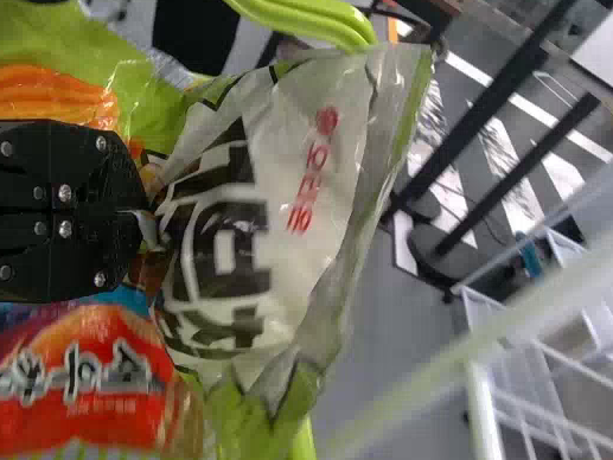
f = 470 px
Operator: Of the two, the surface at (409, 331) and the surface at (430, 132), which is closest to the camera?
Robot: surface at (409, 331)
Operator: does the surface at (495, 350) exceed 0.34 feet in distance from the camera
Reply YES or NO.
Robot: YES.
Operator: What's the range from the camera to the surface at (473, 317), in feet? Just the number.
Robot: 5.8
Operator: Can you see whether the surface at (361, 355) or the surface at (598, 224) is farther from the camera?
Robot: surface at (598, 224)
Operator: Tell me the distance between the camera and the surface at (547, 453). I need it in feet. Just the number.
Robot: 5.4
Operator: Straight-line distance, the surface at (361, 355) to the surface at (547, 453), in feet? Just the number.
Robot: 2.5
